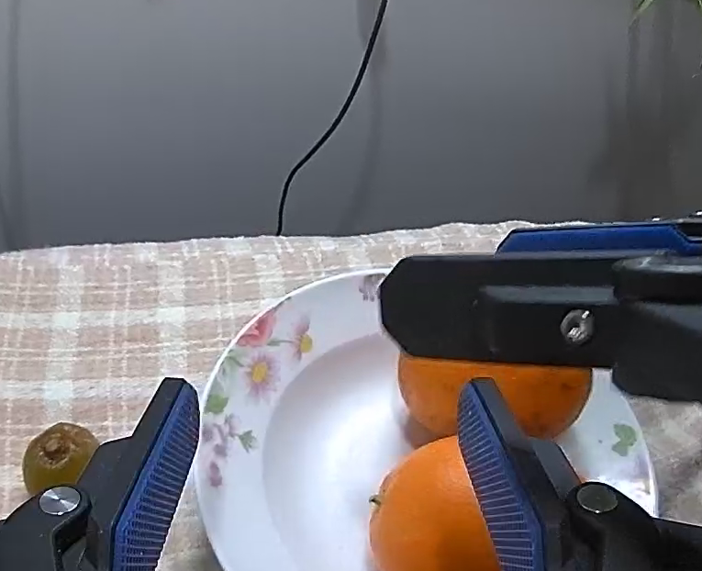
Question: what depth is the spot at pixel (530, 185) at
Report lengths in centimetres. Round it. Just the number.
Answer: 54

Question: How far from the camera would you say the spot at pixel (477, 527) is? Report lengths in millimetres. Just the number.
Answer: 141

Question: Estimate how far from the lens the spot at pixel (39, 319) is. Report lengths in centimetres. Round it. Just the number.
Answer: 23

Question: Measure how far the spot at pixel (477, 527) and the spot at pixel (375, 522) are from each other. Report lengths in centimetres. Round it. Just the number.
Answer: 3

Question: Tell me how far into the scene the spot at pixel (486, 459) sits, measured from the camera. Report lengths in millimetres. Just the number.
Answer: 103

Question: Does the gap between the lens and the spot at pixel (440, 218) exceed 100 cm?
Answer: No

